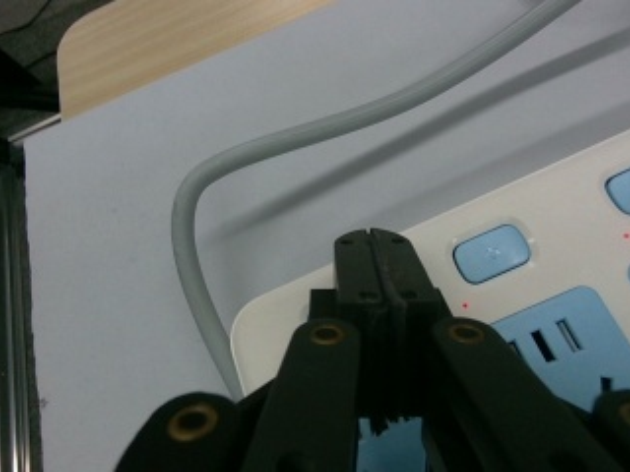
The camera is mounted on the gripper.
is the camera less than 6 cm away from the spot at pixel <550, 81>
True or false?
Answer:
false
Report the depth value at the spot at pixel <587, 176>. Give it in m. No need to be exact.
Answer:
0.11 m
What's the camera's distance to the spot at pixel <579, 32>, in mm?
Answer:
151 mm
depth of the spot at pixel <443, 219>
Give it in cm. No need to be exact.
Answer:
11 cm
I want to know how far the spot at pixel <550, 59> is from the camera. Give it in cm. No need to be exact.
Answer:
15 cm
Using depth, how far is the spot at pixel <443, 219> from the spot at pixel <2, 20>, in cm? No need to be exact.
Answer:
180 cm
